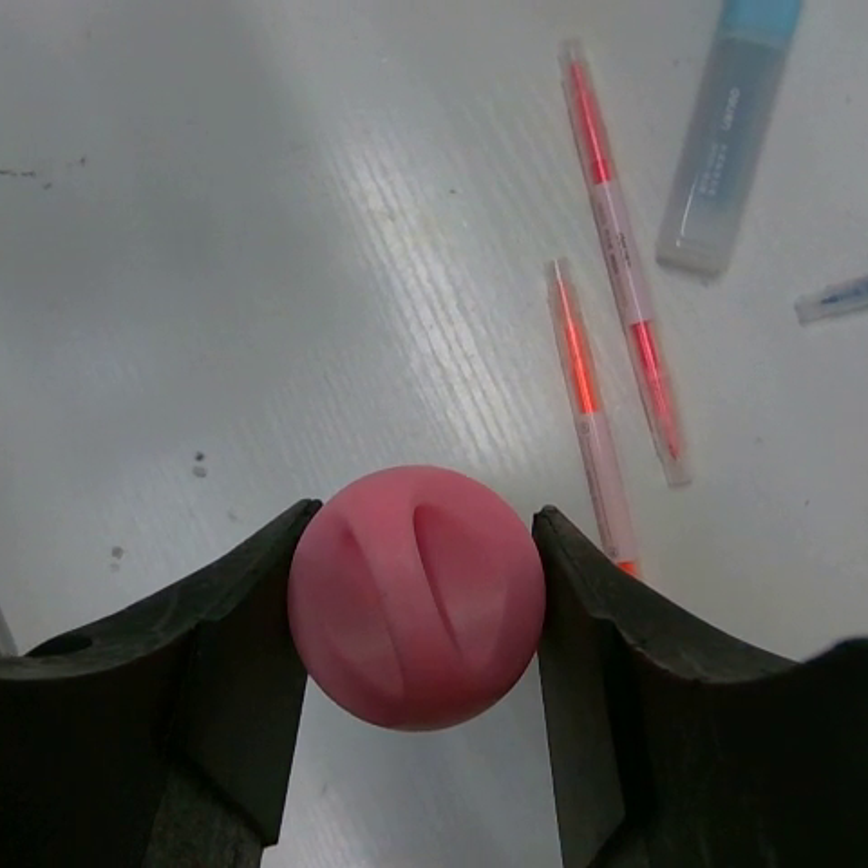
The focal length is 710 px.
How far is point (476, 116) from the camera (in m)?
0.24
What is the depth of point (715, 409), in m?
0.23
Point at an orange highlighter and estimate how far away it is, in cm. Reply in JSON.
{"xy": [601, 456], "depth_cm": 22.9}
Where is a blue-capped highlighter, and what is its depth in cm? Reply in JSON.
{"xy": [756, 28], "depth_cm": 22.5}
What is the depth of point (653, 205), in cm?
23.7
